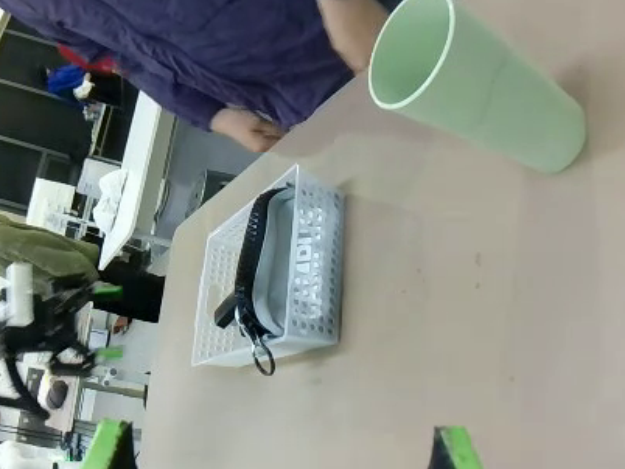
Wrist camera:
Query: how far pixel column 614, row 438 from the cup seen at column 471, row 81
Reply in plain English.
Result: The Euclidean distance from pixel column 614, row 438 to the cup seen at column 471, row 81 measures 0.242 m.
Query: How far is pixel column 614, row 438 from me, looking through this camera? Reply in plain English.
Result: The estimated depth of pixel column 614, row 438 from the camera is 0.317 m.
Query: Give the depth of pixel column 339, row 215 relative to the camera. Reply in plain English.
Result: The picture puts pixel column 339, row 215 at a depth of 0.654 m.
